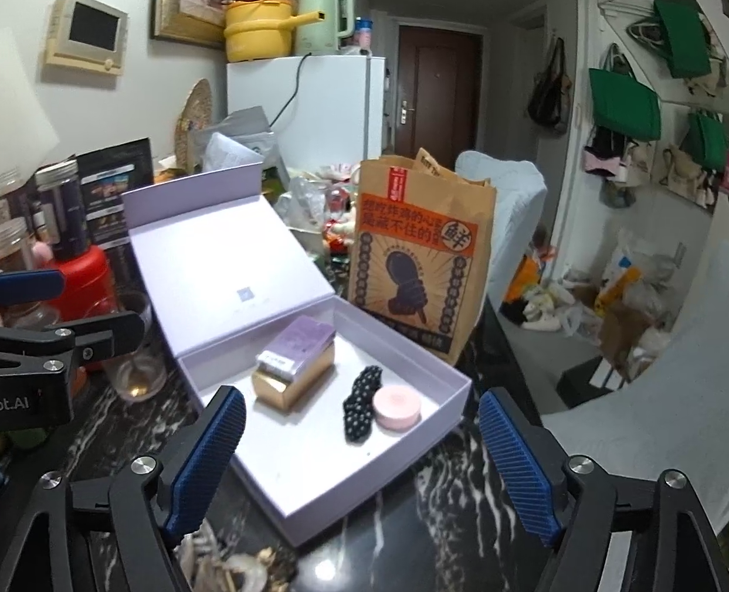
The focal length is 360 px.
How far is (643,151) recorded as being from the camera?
1.47m

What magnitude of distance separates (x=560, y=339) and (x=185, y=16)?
210.1 centimetres

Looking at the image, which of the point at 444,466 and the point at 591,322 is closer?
the point at 444,466

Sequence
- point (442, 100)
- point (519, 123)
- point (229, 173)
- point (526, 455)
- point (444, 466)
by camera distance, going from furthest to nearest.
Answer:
point (442, 100), point (519, 123), point (229, 173), point (444, 466), point (526, 455)

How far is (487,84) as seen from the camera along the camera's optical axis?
10.418 ft

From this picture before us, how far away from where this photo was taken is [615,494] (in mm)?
61

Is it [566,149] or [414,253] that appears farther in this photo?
[566,149]

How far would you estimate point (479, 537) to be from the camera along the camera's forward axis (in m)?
0.25

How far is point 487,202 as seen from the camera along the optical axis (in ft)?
1.10

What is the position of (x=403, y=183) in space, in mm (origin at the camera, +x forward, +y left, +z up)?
(370, -41, 119)

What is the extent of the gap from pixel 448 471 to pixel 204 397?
0.907ft

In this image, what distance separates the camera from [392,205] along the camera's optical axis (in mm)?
388

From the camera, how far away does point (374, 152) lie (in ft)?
3.59

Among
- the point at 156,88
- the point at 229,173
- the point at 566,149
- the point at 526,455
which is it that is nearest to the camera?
the point at 526,455

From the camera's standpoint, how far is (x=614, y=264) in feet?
5.59

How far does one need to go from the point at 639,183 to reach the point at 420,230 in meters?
2.04

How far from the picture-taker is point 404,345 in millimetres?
404

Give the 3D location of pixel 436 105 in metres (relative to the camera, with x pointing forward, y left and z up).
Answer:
(3.473, -0.777, 2.056)

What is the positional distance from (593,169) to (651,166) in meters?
0.53

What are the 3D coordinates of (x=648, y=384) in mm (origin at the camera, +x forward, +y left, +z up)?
(595, -622, -196)

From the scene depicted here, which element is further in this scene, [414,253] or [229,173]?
[229,173]

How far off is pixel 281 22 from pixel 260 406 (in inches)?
42.07

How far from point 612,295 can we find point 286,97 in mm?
1900
